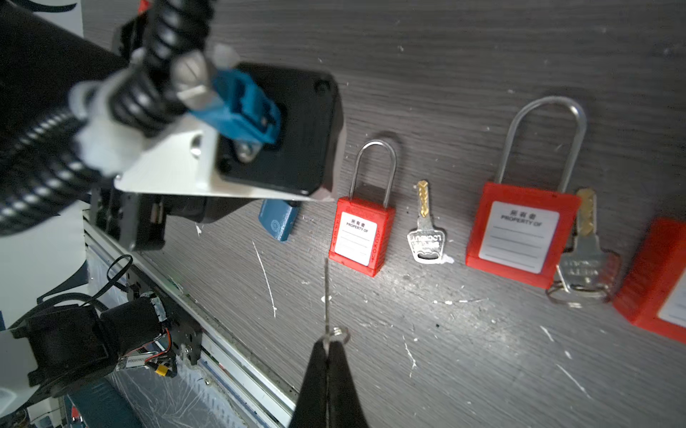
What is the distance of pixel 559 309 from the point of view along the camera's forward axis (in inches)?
5.27

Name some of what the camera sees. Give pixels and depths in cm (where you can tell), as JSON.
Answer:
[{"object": "ringed key", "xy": [584, 248], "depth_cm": 12.3}, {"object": "thin key", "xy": [326, 293]}, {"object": "loose key", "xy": [426, 229], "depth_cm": 16.1}, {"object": "larger red padlock", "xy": [520, 234], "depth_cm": 12.1}]

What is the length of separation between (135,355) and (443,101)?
0.473m

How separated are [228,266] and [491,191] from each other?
26.6cm

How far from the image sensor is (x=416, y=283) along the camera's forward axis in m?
0.172

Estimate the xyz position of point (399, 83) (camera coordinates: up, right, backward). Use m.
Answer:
(0.081, 0.047, -0.158)

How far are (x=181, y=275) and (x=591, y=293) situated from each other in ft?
1.340

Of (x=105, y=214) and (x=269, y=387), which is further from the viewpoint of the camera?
(x=269, y=387)

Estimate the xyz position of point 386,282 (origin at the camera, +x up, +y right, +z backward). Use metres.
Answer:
(-0.048, 0.044, -0.184)

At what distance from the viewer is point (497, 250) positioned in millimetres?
127

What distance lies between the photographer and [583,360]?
5.19 inches

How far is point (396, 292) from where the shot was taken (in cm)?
18.1

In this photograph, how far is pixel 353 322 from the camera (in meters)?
0.205

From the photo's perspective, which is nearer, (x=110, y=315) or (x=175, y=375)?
(x=110, y=315)

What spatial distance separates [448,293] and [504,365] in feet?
0.167

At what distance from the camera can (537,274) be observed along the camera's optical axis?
0.120 meters

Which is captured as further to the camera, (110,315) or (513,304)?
(110,315)

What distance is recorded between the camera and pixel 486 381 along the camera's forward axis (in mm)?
159
